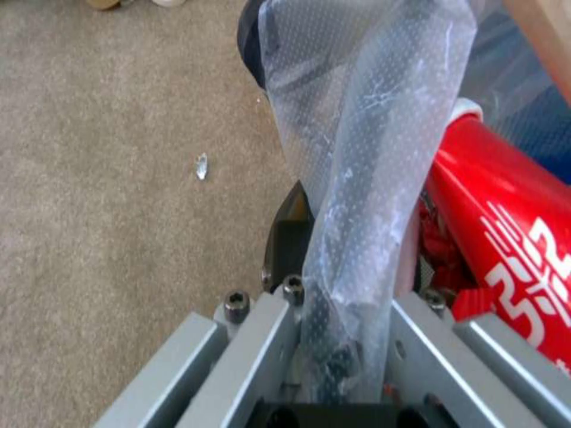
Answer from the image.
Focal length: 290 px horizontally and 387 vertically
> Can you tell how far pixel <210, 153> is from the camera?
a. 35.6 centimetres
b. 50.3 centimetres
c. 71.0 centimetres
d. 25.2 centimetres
b
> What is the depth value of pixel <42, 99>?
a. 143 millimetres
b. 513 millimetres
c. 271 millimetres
b
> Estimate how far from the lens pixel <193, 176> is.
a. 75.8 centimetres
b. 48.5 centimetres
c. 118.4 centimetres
b
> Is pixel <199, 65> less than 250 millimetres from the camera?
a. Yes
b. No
b
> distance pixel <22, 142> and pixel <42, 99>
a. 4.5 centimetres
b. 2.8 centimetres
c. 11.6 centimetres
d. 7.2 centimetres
d
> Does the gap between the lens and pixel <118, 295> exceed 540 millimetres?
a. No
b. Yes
a
